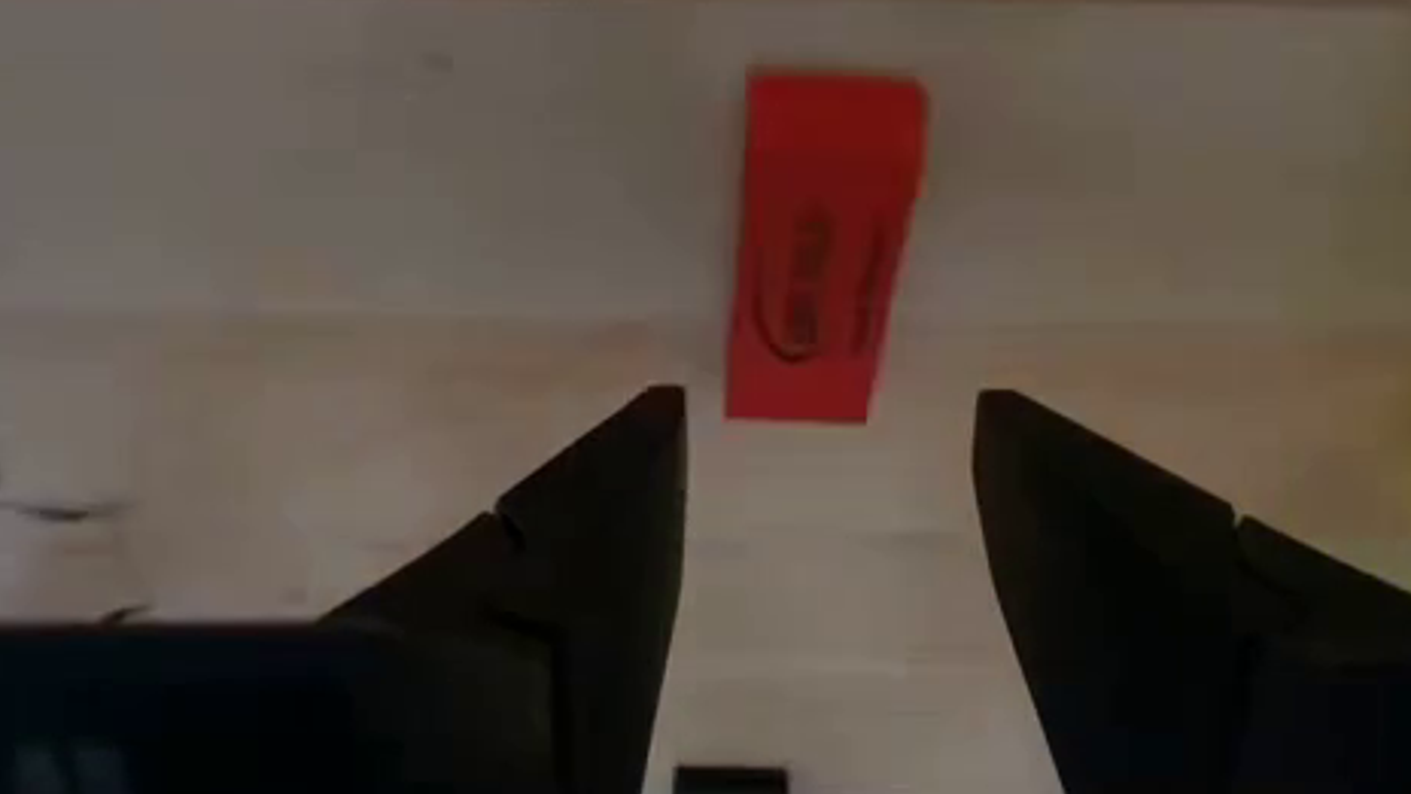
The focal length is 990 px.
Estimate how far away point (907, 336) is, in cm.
13.2
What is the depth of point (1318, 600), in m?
0.061
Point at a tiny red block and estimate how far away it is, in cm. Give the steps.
Location: (825, 244)
Edge pixels: (737, 241), (904, 253)
Apparent size = √((904 - 737)² + (253 - 241)²) = 167 px
Real size ≈ 2.0 cm
Distance from the camera = focal length · real size / apparent size = 990 · 2.0 / 167 = 11.9 cm
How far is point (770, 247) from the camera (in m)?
0.119
